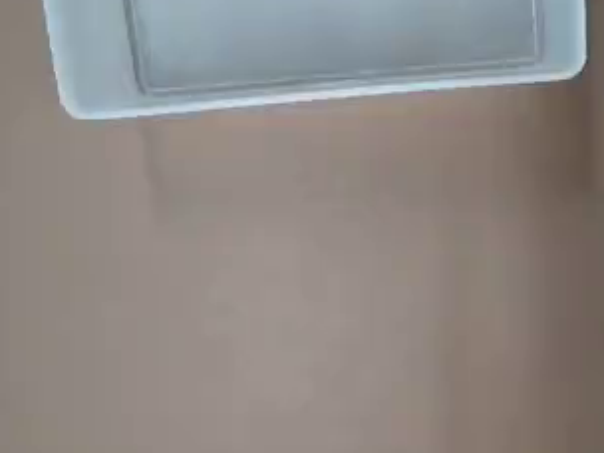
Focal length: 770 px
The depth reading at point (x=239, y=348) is 618 millimetres.
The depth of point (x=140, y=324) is 628 millimetres.
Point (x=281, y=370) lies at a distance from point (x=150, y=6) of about 290 millimetres.
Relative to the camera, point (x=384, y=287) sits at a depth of 591 millimetres.
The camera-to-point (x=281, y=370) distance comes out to 615 millimetres.
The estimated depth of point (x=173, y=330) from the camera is 625 millimetres.
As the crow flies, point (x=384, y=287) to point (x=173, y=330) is 170 millimetres.
